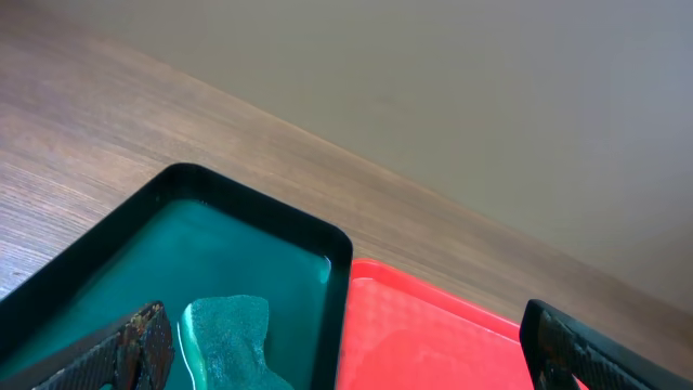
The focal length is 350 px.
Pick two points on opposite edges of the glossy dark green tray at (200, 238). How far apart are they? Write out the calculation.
True span ≈ 21.8 cm
Edge pixels: (41, 269), (346, 280)
Span in pixels = √((346 - 41)² + (280 - 269)²) = 305 px
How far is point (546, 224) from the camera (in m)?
0.67
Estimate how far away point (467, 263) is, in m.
0.50
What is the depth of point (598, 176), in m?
0.61
